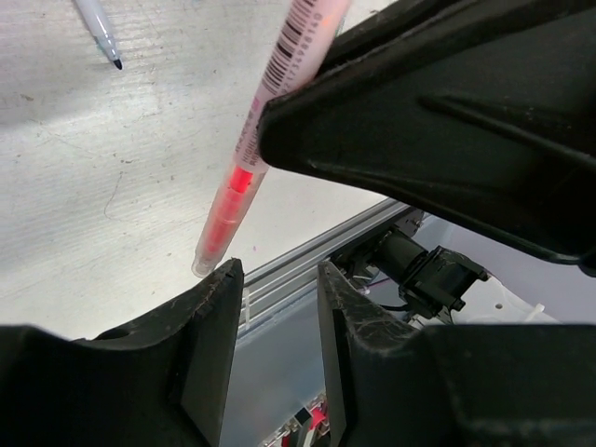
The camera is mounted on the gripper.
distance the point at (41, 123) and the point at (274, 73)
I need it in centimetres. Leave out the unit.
15.5
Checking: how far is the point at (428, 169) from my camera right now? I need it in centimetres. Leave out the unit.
8.1
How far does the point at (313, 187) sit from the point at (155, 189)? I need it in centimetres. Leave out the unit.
16.0
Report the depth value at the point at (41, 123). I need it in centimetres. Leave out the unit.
17.3
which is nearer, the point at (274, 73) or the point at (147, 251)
point at (274, 73)
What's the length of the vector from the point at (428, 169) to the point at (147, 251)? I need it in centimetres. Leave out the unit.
22.7
